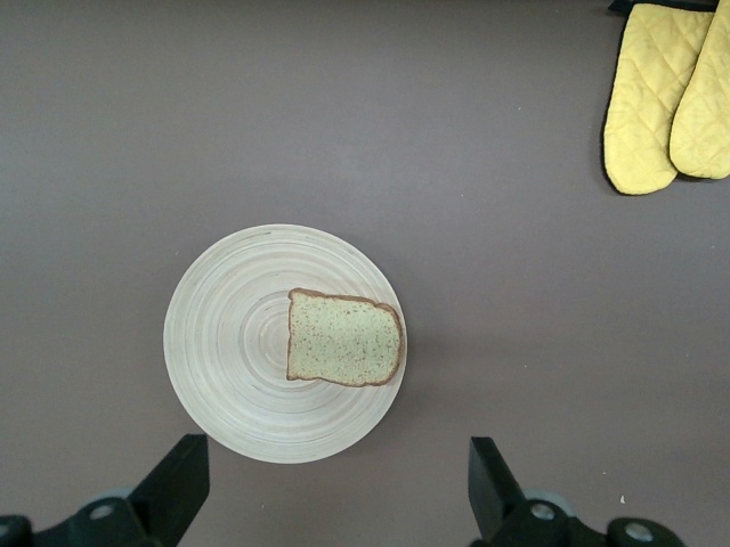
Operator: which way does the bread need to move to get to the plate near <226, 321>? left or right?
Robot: Left.
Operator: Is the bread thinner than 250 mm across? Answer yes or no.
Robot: Yes.
